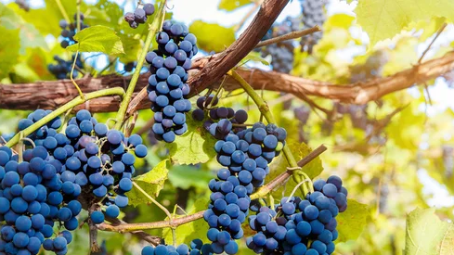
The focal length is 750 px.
**Question:** how far away is the cluster of dark grapes at column 54, row 187 from the camera in this shot
Give it in cm.
**Answer:** 63.9 centimetres

**Question:** how far away is the spot at column 148, row 59 from the camera in this shot
Give it in cm.
**Answer:** 70.9 centimetres

**Question:** how far away is the vine branch at column 201, row 214 from the camera in this shot
Give it in cm.
**Answer:** 73.3 centimetres

**Question:** how far away is the spot at column 412, row 13 from the camera in this shot
Give it in cm.
**Answer:** 73.1 centimetres

